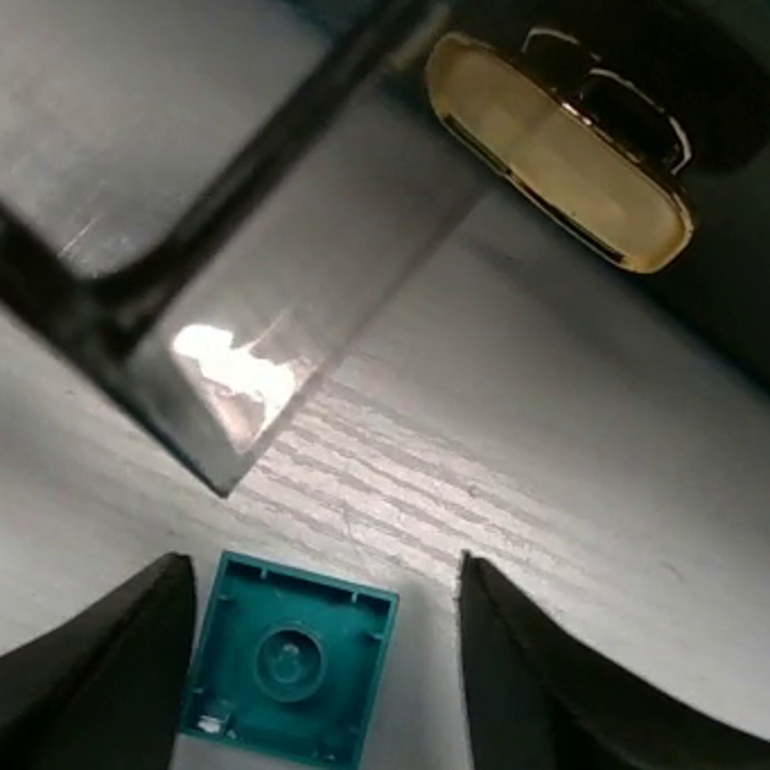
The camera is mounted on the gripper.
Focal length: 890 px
The width of the teal-blue lego located at 294,637 is 3 cm.
Measured from the camera, the teal-blue lego located at 294,637 is 15 cm away.
